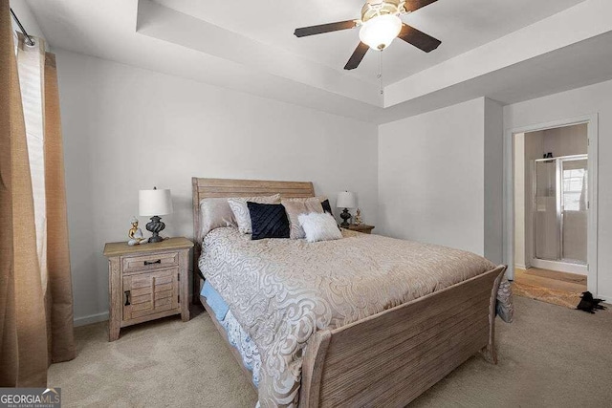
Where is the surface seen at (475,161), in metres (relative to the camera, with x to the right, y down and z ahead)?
(2.26, -0.56, 3.52)

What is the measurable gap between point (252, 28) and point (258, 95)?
3.07 ft

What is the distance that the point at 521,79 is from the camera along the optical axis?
2.93 meters

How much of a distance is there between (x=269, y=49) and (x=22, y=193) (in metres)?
2.42

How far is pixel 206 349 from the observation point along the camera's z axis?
2053mm

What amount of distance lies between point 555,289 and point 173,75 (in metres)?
5.38

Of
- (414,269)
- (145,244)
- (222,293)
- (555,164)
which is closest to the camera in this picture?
(414,269)

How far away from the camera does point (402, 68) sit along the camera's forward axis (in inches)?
129

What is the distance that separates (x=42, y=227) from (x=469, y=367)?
120 inches

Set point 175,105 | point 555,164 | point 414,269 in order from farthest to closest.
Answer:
point 555,164 > point 175,105 > point 414,269

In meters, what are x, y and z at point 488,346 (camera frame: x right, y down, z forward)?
(1.30, 1.01, 1.88)

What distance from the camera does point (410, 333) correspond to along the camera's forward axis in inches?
53.5

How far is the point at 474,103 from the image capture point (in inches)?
138

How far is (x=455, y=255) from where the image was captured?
1855mm

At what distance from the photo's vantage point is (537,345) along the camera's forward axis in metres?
2.13

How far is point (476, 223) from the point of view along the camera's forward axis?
3529 millimetres

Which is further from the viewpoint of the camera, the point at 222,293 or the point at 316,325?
the point at 222,293

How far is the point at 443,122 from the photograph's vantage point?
3855 mm

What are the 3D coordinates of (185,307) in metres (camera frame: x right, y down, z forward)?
(-1.13, 0.97, 2.48)

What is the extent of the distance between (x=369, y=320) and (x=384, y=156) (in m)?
3.94

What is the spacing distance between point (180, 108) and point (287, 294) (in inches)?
102
